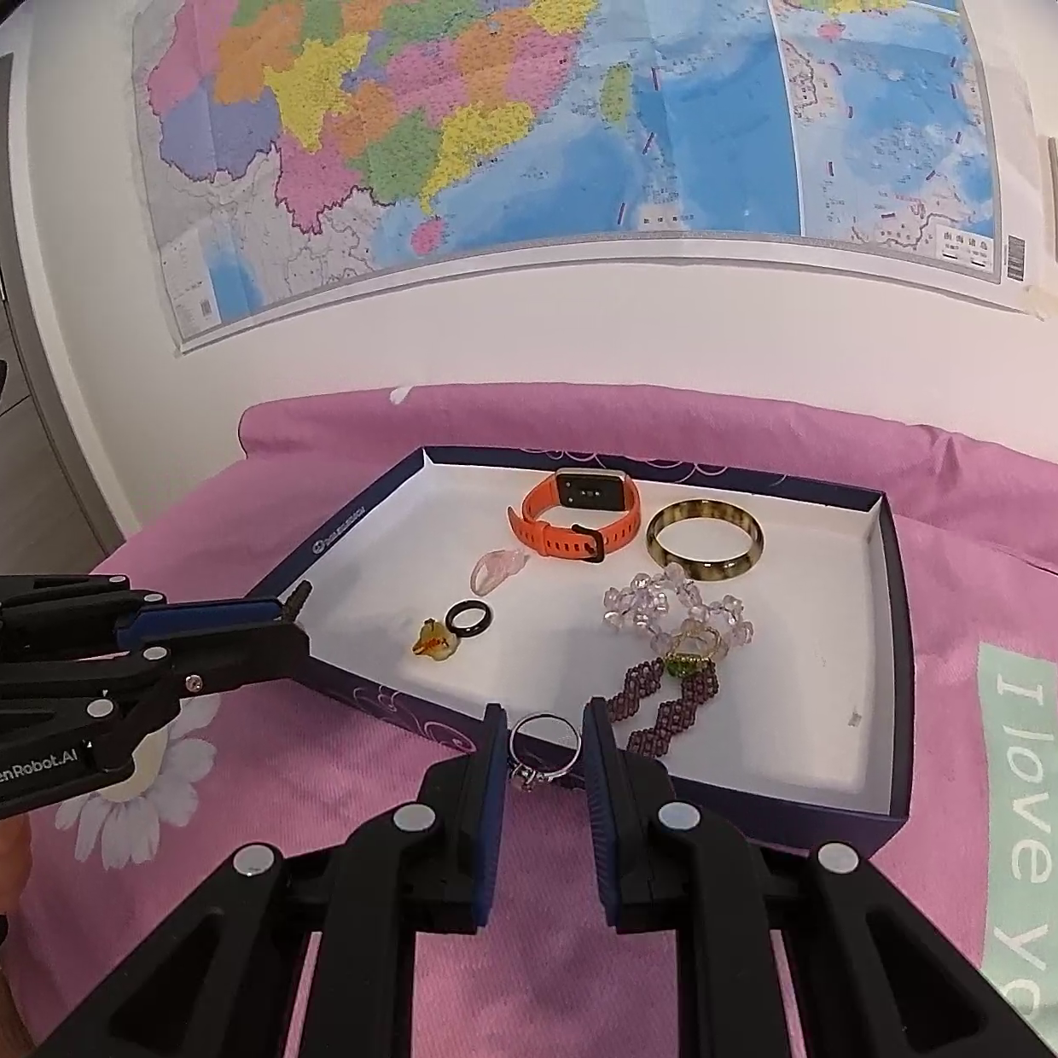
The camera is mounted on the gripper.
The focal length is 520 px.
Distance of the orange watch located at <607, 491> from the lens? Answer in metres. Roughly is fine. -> 0.29 m
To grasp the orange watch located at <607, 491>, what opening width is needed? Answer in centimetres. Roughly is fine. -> 7 cm
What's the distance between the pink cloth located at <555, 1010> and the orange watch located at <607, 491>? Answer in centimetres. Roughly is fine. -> 26 cm
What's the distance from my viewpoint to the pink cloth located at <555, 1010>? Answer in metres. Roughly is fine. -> 0.12 m
